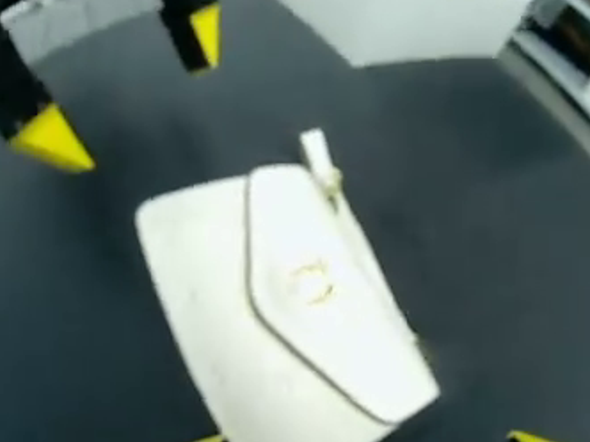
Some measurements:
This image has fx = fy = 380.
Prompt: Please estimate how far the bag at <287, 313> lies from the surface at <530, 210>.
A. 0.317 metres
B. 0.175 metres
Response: A

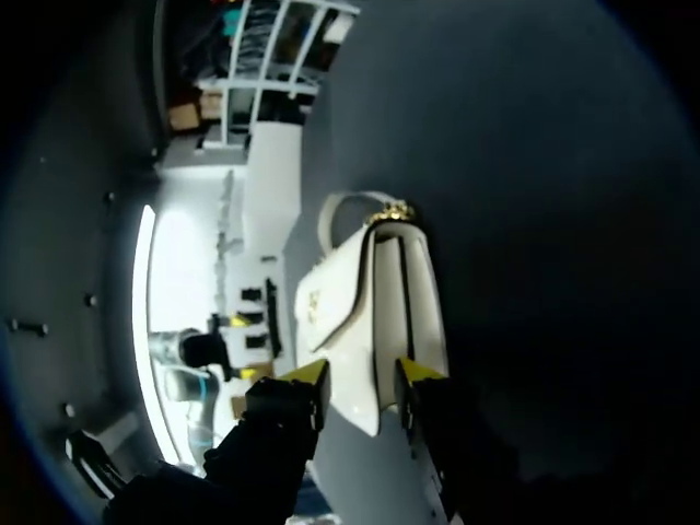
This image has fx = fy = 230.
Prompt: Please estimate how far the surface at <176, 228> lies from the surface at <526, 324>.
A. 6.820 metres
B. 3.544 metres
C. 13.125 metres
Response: B

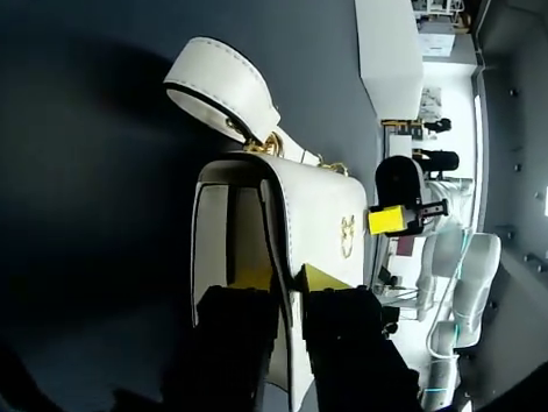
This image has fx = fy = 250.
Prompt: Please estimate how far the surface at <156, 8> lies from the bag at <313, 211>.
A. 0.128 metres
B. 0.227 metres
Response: A

